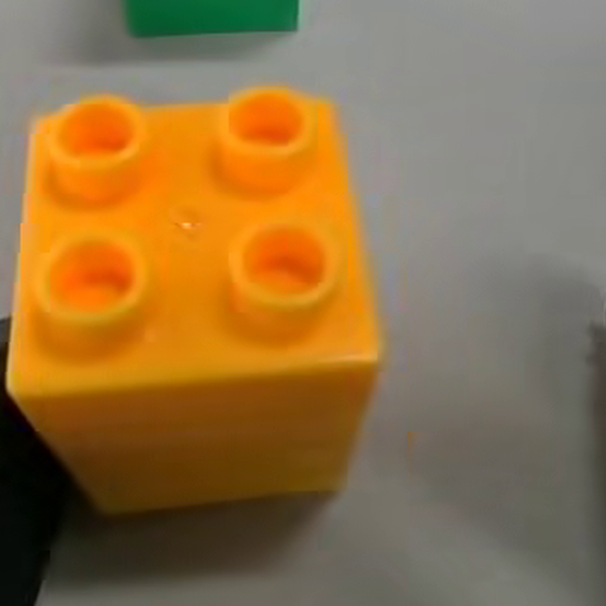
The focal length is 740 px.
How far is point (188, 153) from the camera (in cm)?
7.6
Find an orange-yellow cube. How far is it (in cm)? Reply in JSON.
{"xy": [196, 355], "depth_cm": 6.2}
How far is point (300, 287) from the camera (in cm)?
6.6
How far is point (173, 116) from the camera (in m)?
0.078
